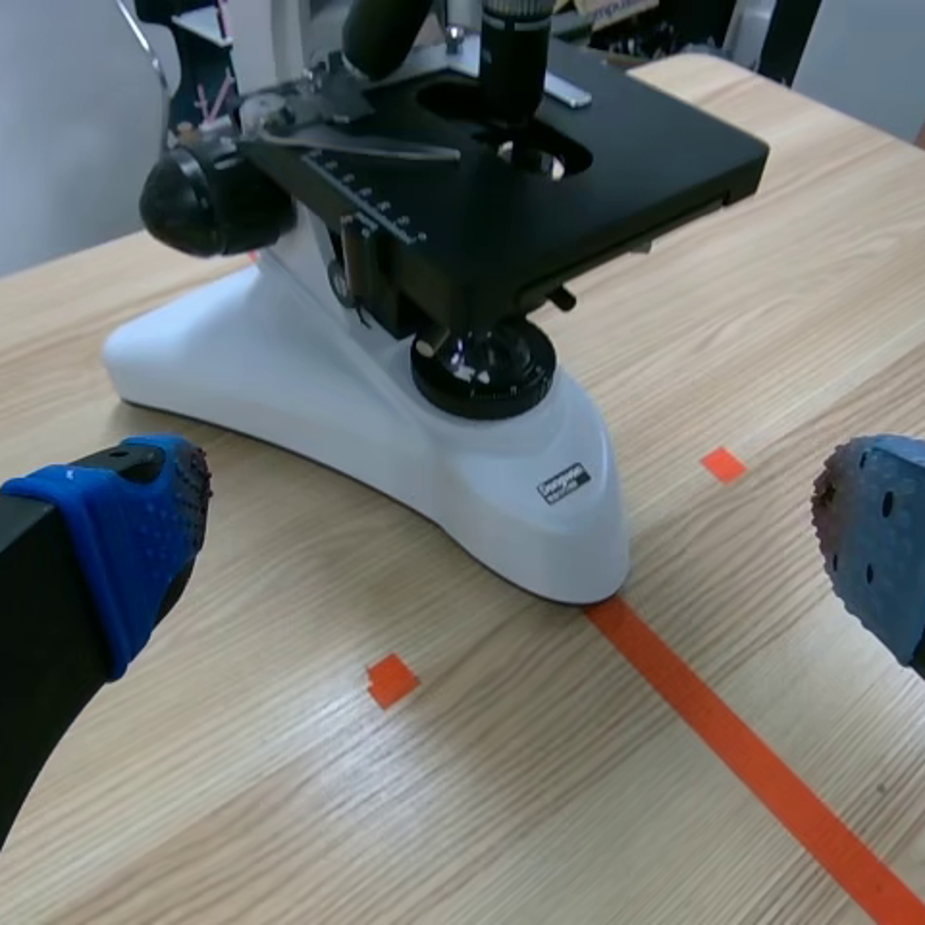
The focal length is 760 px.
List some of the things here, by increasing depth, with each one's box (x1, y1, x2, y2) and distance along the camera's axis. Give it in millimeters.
white and black microscope: [104, 0, 767, 603]; 234 mm
orange tape square: [368, 653, 420, 709]; 329 mm
orange tape square: [701, 447, 746, 484]; 415 mm

